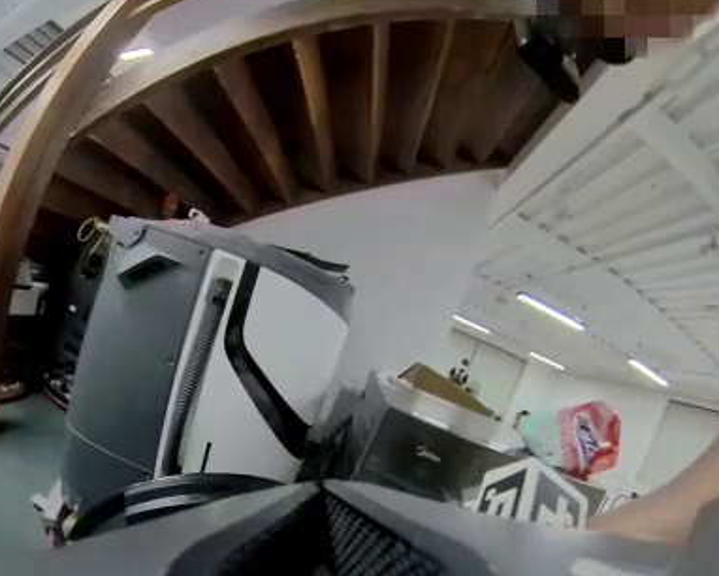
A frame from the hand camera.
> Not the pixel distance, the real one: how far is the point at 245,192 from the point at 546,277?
The direct distance between the point at 245,192 and the point at 546,277 works out to 3.56 m.
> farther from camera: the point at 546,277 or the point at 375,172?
Ranking the point at 546,277 and the point at 375,172 by depth, the farther comes out as the point at 546,277.
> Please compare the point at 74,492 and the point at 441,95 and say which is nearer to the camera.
From the camera's viewpoint, the closer of the point at 74,492 and the point at 441,95 is the point at 74,492.
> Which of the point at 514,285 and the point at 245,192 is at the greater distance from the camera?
From the camera's viewpoint, the farther of the point at 514,285 and the point at 245,192 is the point at 514,285.
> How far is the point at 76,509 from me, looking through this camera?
Looking through the camera, the point at 76,509 is about 0.39 m away.
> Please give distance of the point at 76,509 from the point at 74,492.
The Euclidean distance from the point at 76,509 to the point at 74,492 measures 0.06 m.
